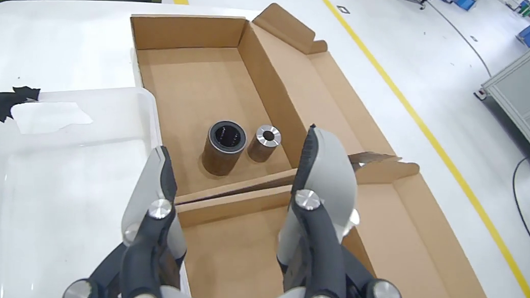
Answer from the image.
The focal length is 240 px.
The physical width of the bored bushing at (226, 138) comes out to 4.6 cm.
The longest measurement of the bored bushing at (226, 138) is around 8.0 cm.
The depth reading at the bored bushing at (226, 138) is 33.8 cm.
